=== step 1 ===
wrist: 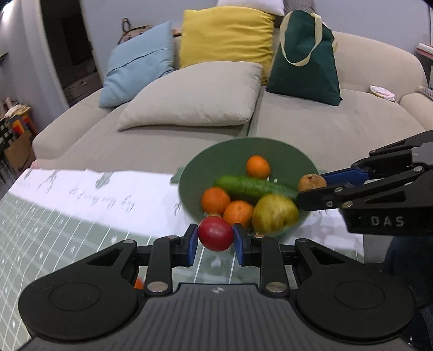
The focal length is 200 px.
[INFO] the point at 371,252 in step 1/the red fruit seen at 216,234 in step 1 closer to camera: the red fruit seen at 216,234 in step 1
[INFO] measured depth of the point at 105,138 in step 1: 60.4 cm
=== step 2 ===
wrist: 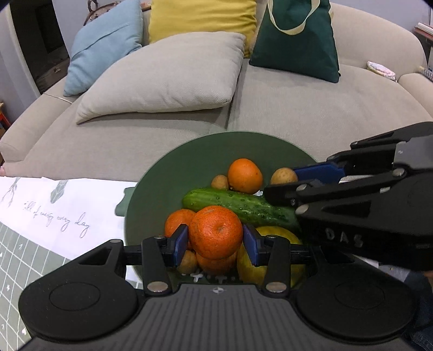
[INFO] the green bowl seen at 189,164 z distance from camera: 23.0 cm
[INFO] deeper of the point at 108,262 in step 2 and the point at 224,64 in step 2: the point at 224,64 in step 2
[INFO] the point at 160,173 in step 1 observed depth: 42.5 cm
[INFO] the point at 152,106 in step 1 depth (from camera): 53.3 cm
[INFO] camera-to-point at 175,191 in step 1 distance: 37.9 cm
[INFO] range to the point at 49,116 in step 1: 165.5 cm
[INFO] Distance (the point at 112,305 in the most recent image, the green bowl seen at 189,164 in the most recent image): 19.2 cm
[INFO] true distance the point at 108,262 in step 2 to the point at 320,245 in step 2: 9.7 cm
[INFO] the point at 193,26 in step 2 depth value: 54.7 cm
